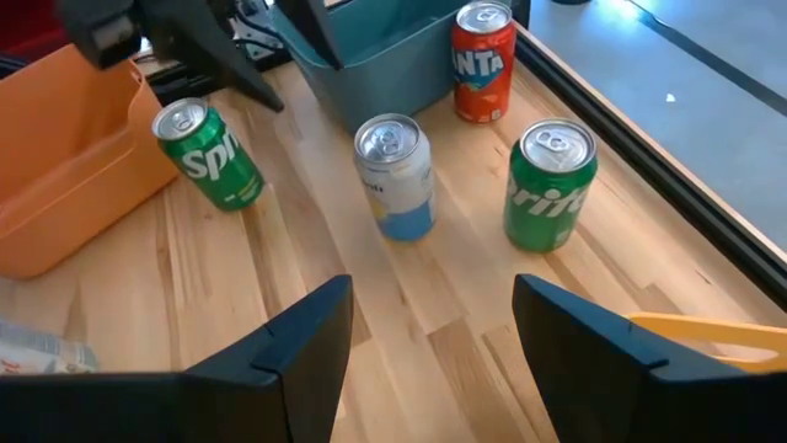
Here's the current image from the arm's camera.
Is the green can at [553, 164]'s width under 3 cm?
No
Can you estimate how wide the silver soda can at [391, 143] actually is?
Approximately 6.0 cm
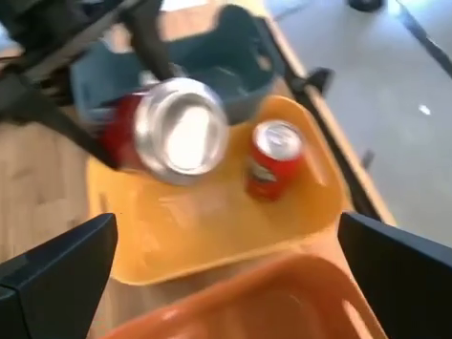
Is the can at [276, 147]'s width under 13 cm?
Yes
